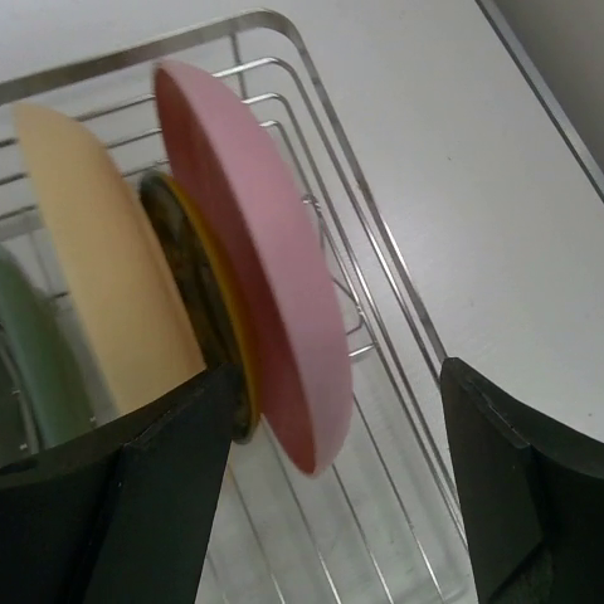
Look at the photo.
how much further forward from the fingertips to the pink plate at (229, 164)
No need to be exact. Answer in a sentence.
Measured along the approach axis, the fingertips are short of the pink plate at (229, 164) by 5 cm.
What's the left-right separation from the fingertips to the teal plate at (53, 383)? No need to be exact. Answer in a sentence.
I need to move sideways to line up with the teal plate at (53, 383), and the move is 12 cm left.
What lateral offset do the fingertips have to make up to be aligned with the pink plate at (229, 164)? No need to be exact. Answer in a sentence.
The left/right gap between the gripper fingers and the pink plate at (229, 164) measures 3 cm left.
